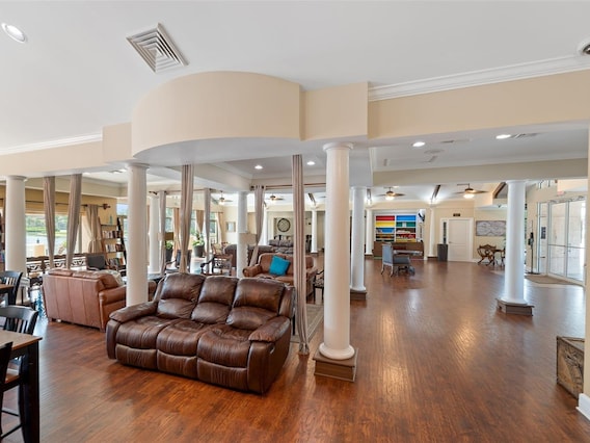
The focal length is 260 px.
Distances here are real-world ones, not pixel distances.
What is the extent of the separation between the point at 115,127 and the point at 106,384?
336 centimetres

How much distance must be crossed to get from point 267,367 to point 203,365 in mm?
702

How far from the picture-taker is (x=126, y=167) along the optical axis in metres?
4.06

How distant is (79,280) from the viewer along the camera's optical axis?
13.1 ft

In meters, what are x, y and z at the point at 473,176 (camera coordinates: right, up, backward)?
(3.83, 0.98, -5.84)

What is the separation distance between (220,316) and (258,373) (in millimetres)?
1014

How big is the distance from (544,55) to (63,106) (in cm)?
544

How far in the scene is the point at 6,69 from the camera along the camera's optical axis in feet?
9.53

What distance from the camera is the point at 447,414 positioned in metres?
2.45

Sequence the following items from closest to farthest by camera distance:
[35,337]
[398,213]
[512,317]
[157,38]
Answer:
[35,337], [157,38], [512,317], [398,213]

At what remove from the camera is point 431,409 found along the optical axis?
2.50m

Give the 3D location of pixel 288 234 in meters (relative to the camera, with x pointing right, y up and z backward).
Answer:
(-0.49, -0.87, -17.47)

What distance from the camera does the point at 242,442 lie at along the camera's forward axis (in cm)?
201

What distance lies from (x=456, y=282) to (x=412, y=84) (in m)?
7.30

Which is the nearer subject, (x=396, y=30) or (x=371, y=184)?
(x=396, y=30)

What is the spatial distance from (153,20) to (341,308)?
331 cm

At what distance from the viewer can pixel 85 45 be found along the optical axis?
2.51 meters

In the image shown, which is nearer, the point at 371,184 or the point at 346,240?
the point at 346,240

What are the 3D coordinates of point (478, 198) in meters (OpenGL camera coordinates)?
(8.17, 1.05, -12.14)

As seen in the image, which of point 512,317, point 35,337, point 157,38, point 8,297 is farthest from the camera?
point 512,317

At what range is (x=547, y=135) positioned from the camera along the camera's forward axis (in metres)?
4.12

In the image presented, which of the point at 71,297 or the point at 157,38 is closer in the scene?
the point at 157,38

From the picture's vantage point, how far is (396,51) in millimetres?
2342
